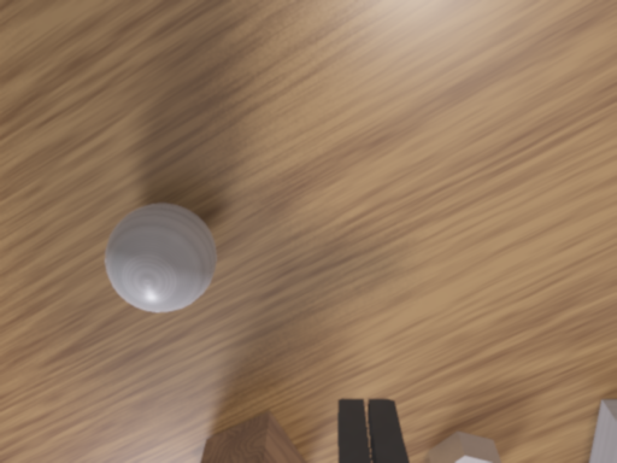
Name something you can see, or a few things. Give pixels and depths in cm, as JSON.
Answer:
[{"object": "ball", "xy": [160, 257], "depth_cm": 21.8}]

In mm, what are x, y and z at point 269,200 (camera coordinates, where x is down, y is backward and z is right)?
(-13, -252, -16)

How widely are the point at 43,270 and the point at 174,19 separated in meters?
0.12

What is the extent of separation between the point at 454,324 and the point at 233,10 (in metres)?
0.16

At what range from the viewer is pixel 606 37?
0.22m

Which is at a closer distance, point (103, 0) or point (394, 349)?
point (103, 0)

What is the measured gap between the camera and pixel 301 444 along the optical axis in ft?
0.98

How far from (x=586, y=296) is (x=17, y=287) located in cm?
25.2

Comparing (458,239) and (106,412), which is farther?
(106,412)

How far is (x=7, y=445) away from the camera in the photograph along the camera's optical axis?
1.002 ft

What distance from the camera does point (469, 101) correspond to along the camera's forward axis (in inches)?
9.23

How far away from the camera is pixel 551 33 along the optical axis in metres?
0.22

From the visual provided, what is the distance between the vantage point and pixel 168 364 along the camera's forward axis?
28.4 cm

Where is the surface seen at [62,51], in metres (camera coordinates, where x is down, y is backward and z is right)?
(-0.069, -0.231, -0.094)

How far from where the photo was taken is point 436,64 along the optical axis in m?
0.23

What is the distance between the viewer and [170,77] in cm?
23.4

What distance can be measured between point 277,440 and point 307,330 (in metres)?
0.06

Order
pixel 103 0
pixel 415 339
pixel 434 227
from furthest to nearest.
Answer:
pixel 415 339, pixel 434 227, pixel 103 0
